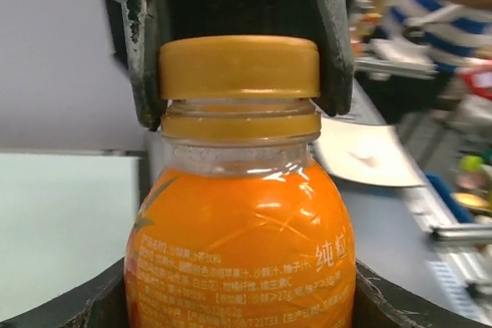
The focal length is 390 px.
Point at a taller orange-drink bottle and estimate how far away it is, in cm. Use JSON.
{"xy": [239, 257], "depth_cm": 8.4}
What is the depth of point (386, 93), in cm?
132.4
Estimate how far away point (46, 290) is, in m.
0.502
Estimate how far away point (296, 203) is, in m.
0.091
